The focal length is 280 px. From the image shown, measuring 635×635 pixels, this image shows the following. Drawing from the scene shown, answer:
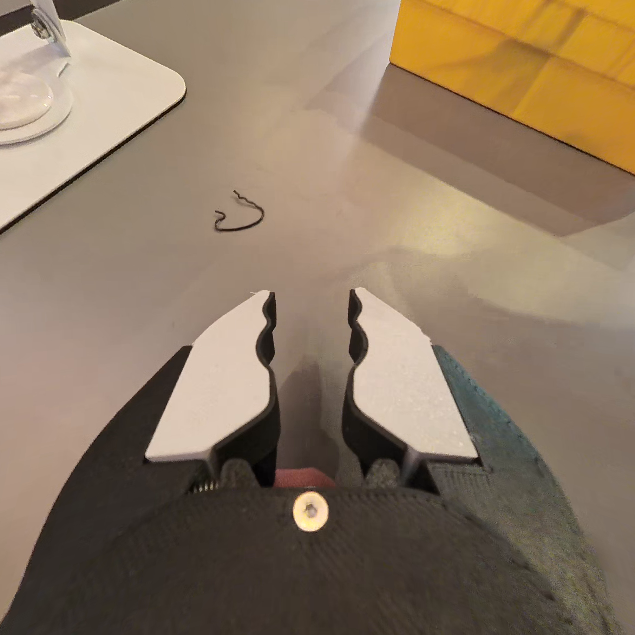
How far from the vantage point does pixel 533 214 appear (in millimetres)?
231

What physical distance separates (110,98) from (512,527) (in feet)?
1.130

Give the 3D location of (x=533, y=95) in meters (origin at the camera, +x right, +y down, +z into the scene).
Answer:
(0.191, -0.196, 0.252)

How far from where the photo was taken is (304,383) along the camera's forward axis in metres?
0.161

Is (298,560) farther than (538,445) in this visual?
No

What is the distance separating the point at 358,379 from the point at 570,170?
31.6 cm

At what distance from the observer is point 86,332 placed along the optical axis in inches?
6.22

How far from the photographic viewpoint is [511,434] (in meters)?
0.066

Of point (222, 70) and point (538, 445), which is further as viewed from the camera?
point (222, 70)

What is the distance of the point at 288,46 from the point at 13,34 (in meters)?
0.245

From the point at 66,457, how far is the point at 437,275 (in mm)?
236

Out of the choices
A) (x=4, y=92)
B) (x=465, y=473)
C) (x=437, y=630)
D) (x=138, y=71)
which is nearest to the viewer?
(x=437, y=630)

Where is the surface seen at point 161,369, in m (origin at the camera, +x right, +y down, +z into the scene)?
(-0.046, 0.015, 0.082)

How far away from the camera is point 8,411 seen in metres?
0.139

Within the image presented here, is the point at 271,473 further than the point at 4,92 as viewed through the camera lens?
No

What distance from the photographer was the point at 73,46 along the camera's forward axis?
245 mm

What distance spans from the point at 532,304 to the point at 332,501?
0.211 meters

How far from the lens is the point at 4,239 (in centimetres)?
17.4

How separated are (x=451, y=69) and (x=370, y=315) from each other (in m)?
0.303

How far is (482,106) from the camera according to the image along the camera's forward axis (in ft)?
0.922

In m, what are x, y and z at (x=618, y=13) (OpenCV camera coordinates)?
(0.204, -0.207, 0.195)

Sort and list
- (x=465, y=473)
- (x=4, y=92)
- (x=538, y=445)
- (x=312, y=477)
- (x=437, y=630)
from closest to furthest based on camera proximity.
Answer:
(x=437, y=630)
(x=465, y=473)
(x=312, y=477)
(x=538, y=445)
(x=4, y=92)

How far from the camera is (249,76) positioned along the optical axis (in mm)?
261
